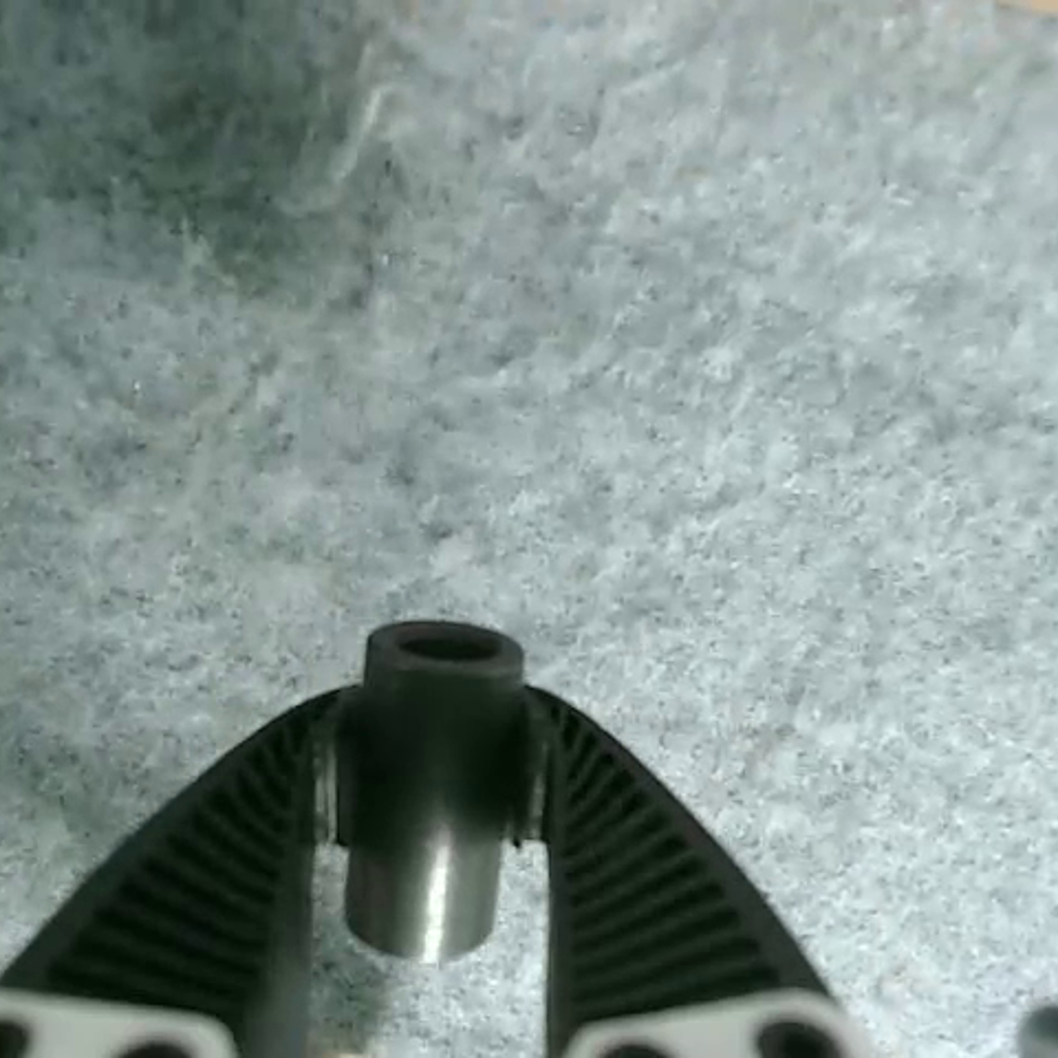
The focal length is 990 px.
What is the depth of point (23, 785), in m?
0.226
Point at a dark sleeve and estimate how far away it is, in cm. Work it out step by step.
Location: (430, 776)
Edge pixels: (432, 622), (432, 962)
Span in pixels = 962 - 622 = 340 px
Real span ≈ 4.1 cm
Depth = focal length × real span / span in pixels = 990 × 4.1 / 340 = 11.9 cm
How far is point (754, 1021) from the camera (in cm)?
7.5
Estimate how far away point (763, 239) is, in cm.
21.0
